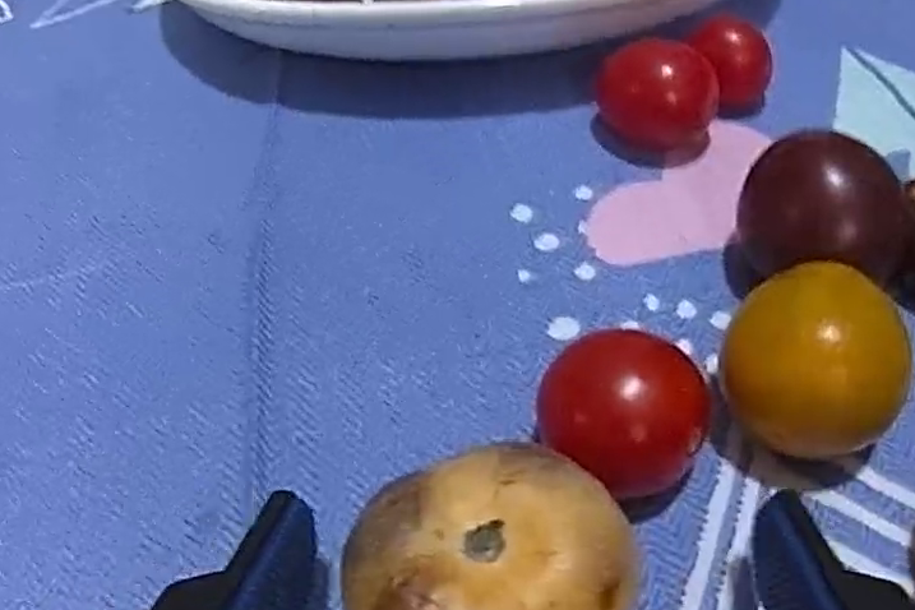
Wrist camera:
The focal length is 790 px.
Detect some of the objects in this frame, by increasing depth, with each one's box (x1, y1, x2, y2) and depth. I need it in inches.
- red cherry tomato: [536, 329, 712, 500], 5.0 in
- red cherry tomato: [596, 38, 720, 152], 7.7 in
- red cherry tomato: [687, 14, 773, 112], 8.4 in

